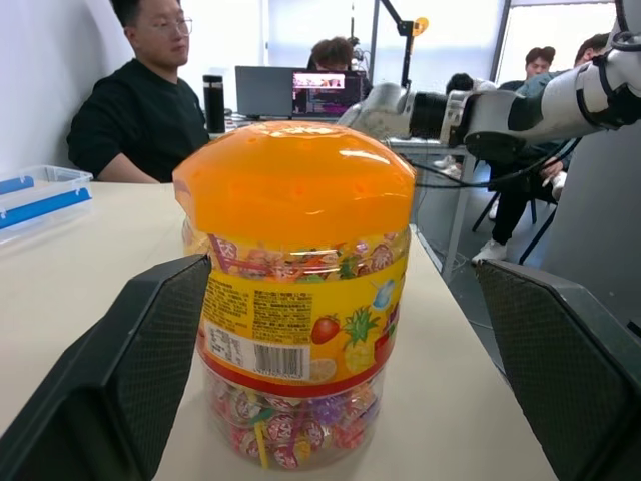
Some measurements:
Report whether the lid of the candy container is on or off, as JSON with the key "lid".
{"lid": "on"}

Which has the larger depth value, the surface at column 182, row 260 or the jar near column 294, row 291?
jar near column 294, row 291

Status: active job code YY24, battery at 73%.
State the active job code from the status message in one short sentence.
The active job code is YY24.

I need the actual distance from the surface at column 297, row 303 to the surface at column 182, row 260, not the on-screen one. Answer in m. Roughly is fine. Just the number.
0.08

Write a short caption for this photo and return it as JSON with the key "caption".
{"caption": "A robot gripper facing a jar of colorful candy on a table"}

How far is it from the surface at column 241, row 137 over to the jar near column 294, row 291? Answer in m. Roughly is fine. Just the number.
0.07

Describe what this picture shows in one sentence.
A clear plastic jar of wrapped candies with an orange lid stands on a pale table between two black gripper fingers, with a robot arm and several people in an office-like room behind it.

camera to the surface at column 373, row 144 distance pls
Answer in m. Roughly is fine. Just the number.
0.18

